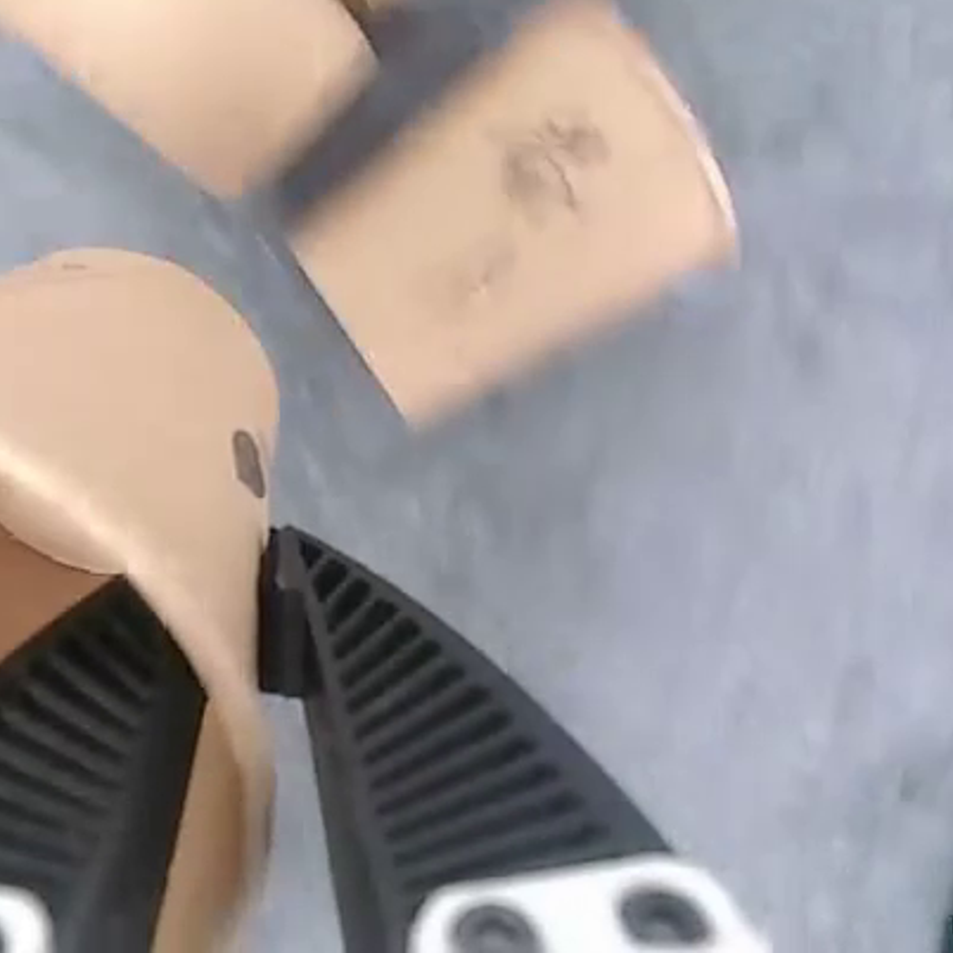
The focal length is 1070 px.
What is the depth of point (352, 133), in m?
0.297
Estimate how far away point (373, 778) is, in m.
0.090
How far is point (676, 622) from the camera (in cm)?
30.8
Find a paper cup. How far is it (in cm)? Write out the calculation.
Pixel: (546, 200)
Endpoints: (344, 324), (679, 101)
Size in the image = √((679 - 344)² + (324 - 101)²) = 402 px
Actual size ≈ 8.8 cm
Depth = focal length · actual size / size in the image = 1070 · 8.8 / 402 = 23.4 cm
